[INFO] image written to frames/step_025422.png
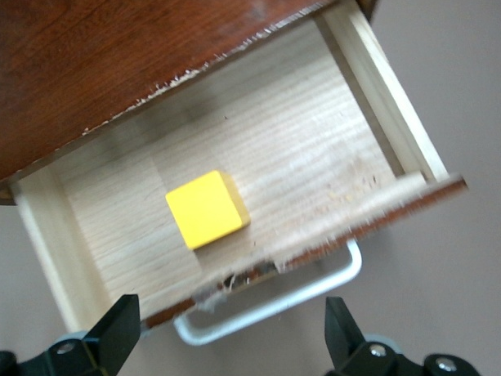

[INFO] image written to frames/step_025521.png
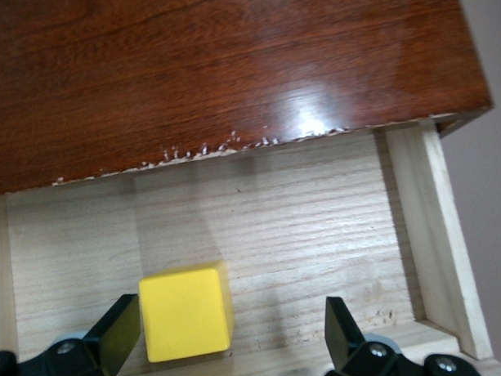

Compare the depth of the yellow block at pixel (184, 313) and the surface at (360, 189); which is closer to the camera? The yellow block at pixel (184, 313)
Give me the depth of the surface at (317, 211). 243 mm
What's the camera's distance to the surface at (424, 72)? 166 mm
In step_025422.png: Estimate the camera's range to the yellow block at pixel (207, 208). 250 mm
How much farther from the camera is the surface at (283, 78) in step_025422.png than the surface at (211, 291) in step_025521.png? 102 mm
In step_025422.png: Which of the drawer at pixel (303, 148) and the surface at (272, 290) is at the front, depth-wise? The drawer at pixel (303, 148)
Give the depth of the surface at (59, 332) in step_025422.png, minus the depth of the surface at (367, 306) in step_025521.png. 210 mm
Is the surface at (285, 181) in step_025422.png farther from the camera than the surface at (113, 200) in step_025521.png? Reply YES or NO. YES
